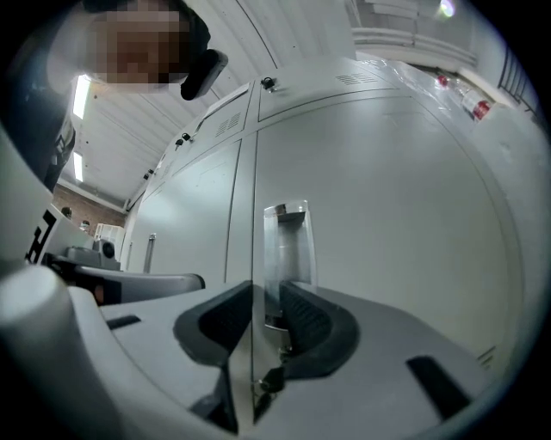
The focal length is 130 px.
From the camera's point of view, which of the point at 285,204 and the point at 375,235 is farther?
the point at 285,204

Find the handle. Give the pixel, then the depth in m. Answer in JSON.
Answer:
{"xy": [286, 241], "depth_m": 0.115}

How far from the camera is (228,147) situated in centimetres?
20.6

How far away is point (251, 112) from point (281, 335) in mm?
360

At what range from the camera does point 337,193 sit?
0.327 feet

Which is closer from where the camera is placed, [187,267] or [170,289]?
[170,289]

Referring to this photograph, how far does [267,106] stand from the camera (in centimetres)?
21.1

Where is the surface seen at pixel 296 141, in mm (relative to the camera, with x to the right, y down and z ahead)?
(33, -93, 141)

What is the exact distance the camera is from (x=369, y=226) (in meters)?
0.081

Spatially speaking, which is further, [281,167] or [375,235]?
[281,167]

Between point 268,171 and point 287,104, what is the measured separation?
0.515 ft

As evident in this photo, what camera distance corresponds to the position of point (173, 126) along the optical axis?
1.333 metres

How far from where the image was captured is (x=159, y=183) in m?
0.356

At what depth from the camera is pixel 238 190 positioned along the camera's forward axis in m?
0.153

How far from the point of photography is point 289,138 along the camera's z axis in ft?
0.484

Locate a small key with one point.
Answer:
(271, 379)

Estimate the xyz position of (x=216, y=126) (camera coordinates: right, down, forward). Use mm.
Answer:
(-138, -241, 286)

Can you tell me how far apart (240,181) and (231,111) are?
0.958 ft

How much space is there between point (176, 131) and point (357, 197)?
228.9cm
